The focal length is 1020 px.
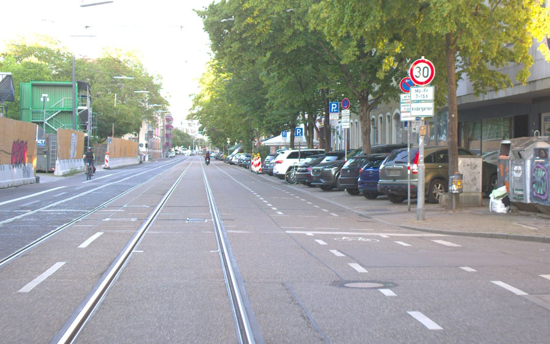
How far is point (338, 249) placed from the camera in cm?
1591

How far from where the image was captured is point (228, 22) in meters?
39.0

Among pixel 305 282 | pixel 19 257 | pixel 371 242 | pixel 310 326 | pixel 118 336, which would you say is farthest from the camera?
pixel 371 242

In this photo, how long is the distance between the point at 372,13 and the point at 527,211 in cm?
596

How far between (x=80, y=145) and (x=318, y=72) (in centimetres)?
3138

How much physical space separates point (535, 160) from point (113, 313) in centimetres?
1527

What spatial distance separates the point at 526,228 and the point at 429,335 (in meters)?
11.4

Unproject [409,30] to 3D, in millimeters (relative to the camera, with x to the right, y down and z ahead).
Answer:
(3488, -3637, 26381)

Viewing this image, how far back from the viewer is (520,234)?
18525mm

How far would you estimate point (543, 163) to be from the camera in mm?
22080

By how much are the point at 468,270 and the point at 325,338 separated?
503 cm

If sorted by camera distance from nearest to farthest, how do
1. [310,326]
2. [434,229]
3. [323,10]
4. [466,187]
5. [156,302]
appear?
1. [310,326]
2. [156,302]
3. [434,229]
4. [466,187]
5. [323,10]

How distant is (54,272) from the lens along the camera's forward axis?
12.7 metres

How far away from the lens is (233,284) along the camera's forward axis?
1190 cm

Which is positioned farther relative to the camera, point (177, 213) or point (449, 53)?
point (449, 53)

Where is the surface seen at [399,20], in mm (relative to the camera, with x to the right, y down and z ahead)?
(3303, -3972, 26939)

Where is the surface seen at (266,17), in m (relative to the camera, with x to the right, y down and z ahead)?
(-0.30, -5.33, 35.42)

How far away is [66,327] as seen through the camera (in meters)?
8.80

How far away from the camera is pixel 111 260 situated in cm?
1403

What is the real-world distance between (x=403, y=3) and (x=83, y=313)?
17.0m

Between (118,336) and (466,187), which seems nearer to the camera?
(118,336)

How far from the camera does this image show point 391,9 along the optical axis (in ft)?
78.2

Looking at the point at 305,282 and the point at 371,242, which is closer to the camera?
the point at 305,282
